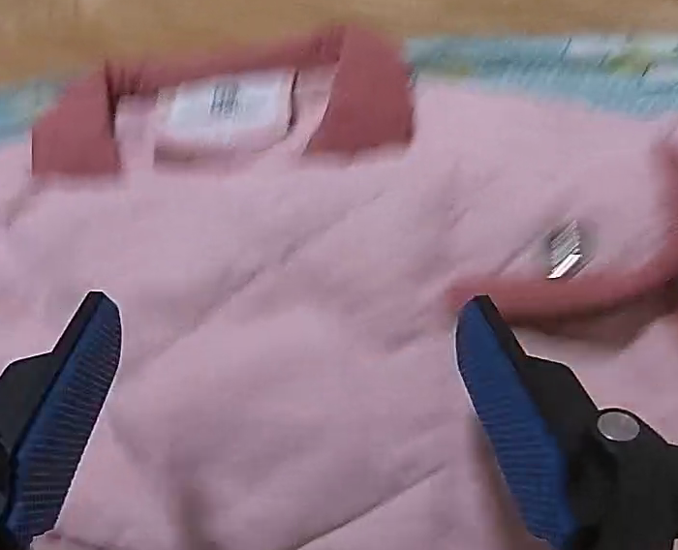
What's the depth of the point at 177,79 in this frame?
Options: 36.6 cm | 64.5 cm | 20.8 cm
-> 36.6 cm
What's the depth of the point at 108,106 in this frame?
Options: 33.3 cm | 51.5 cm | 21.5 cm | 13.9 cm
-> 33.3 cm
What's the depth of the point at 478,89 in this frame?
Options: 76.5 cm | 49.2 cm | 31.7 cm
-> 31.7 cm
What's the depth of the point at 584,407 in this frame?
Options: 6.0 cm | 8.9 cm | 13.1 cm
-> 8.9 cm
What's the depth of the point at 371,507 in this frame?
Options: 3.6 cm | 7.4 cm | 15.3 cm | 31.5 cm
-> 15.3 cm
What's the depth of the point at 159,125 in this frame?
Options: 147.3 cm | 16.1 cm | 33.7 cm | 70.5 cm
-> 33.7 cm
